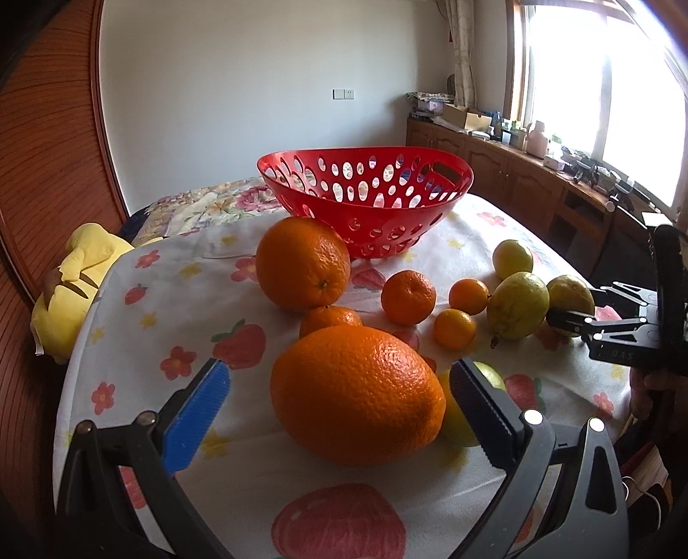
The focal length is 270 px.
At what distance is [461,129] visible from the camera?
4.636ft

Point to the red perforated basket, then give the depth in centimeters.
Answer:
(366,197), 38.1 centimeters

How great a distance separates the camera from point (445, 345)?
0.642 ft

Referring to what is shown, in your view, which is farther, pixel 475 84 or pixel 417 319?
pixel 475 84

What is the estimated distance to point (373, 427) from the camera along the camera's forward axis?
97 millimetres

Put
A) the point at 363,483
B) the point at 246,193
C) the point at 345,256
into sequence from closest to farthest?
the point at 363,483
the point at 345,256
the point at 246,193

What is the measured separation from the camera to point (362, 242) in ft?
0.83

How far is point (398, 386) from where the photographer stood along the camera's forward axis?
0.341 ft

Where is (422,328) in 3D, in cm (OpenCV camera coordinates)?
(6.9, 3.7, 21.8)

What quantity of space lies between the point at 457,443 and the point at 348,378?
0.299 ft

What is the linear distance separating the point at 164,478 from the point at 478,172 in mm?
1803

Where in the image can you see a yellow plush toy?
(73, 283)

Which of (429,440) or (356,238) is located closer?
(429,440)

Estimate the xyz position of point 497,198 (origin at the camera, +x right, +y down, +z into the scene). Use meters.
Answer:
(0.926, -0.516, 1.316)

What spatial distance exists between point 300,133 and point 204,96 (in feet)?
2.72

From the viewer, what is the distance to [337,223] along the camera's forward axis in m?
0.23

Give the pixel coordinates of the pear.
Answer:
(570,296)

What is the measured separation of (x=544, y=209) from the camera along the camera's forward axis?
1.01m

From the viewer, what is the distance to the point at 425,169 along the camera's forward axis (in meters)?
0.35

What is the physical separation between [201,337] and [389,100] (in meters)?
2.29
